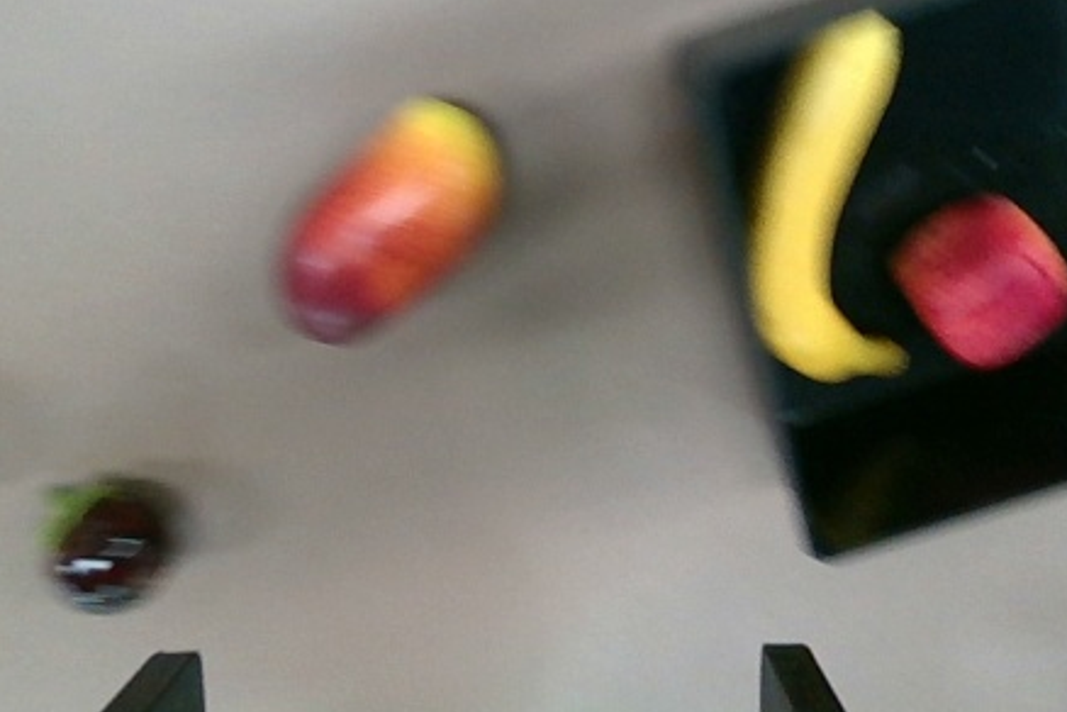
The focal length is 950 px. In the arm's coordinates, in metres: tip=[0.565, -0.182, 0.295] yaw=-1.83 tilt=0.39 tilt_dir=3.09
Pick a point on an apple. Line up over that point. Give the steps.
Apple: at (985, 279)
Going straight down, the gripper lands at: (465, 175)
Error right in the image ≈ 0.242 m
Error up in the image ≈ -0.063 m
Image right, in the arm's axes = (cos(yaw), sin(yaw)) = (cos(-1.83), sin(-1.83)) = (-0.256, -0.967)
Image up, in the arm's axes = (-sin(yaw), cos(yaw)) = (0.967, -0.256)
Move = error right × image right + error up × image up = 0.242 × (-0.256, -0.967) + (-0.063) × (0.967, -0.256) = (-0.123, -0.218) m
Target = tip + move = (0.565, -0.182) + (-0.123, -0.218) = (0.442, -0.400) m
Length of the move = √((-0.123)² + (-0.218)²) = 0.250 m
Already lined up (within 0.02 m)? 0.250 ≥ 0.02, so no
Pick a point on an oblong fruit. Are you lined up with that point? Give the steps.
Oblong fruit: at (393, 218)
Going straight down, the gripper lands at: (465, 175)
Error right in the image ≈ -0.032 m
Error up in the image ≈ -0.013 m
Image right, in the arm's axes = (cos(yaw), sin(yaw)) = (cos(-1.83), sin(-1.83)) = (-0.256, -0.967)
Image up, in the arm's axes = (-sin(yaw), cos(yaw)) = (0.967, -0.256)
Move = error right × image right + error up × image up = -0.032 × (-0.256, -0.967) + (-0.013) × (0.967, -0.256) = (-0.004, 0.034) m
Target = tip + move = (0.565, -0.182) + (-0.004, 0.034) = (0.561, -0.148) m
Length of the move = √((-0.004)² + 0.034²) = 0.034 m
Lined up (within 0.02 m)? 0.034 ≥ 0.02, so no
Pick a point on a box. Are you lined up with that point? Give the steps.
Box: at (1056, 435)
Going straight down, the gripper lands at: (465, 175)
Error right in the image ≈ 0.279 m
Error up in the image ≈ -0.137 m
Image right, in the arm's axes = (cos(yaw), sin(yaw)) = (cos(-1.83), sin(-1.83)) = (-0.256, -0.967)
Image up, in the arm's axes = (-sin(yaw), cos(yaw)) = (0.967, -0.256)
Move = error right × image right + error up × image up = 0.279 × (-0.256, -0.967) + (-0.137) × (0.967, -0.256) = (-0.204, -0.235) m
Target = tip + move = (0.565, -0.182) + (-0.204, -0.235) = (0.361, -0.417) m
Length of the move = √((-0.204)² + (-0.235)²) = 0.311 m
Lined up (within 0.02 m)? 0.311 ≥ 0.02, so no
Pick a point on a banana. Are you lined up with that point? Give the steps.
Banana: at (817, 193)
Going straight down, the gripper lands at: (465, 175)
Error right in the image ≈ 0.158 m
Error up in the image ≈ -0.019 m
Image right, in the arm's axes = (cos(yaw), sin(yaw)) = (cos(-1.83), sin(-1.83)) = (-0.256, -0.967)
Image up, in the arm's axes = (-sin(yaw), cos(yaw)) = (0.967, -0.256)
Move = error right × image right + error up × image up = 0.158 × (-0.256, -0.967) + (-0.019) × (0.967, -0.256) = (-0.059, -0.148) m
Target = tip + move = (0.565, -0.182) + (-0.059, -0.148) = (0.506, -0.330) m
Length of the move = √((-0.059)² + (-0.148)²) = 0.159 m
Lined up (within 0.02 m)? 0.159 ≥ 0.02, so no
